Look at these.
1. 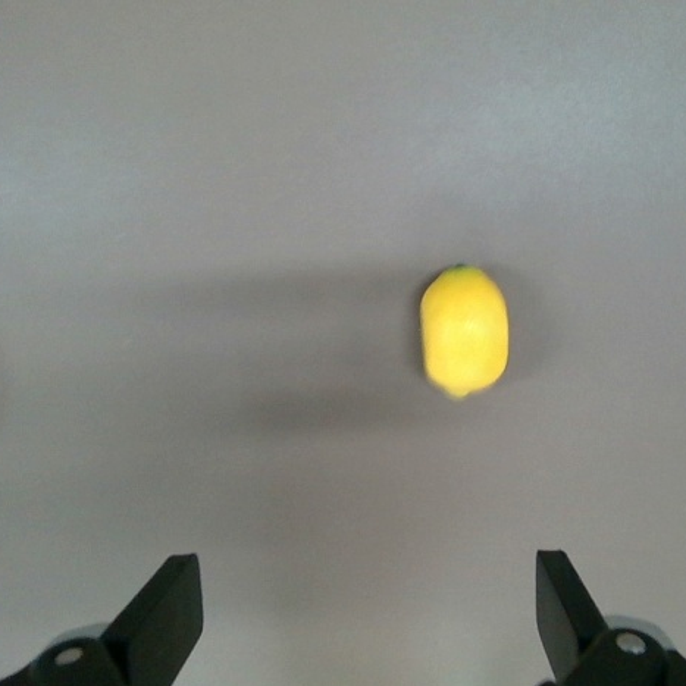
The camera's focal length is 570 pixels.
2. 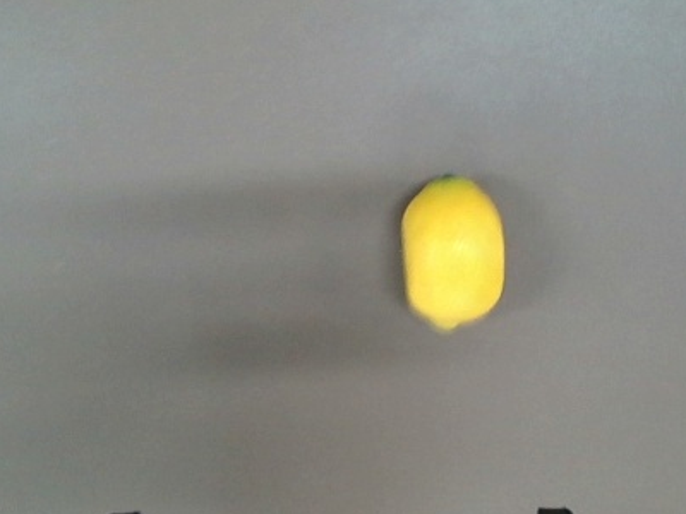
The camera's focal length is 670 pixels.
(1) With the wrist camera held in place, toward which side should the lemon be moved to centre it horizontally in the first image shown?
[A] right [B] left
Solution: [B] left
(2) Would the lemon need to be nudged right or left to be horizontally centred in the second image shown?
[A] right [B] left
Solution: [B] left
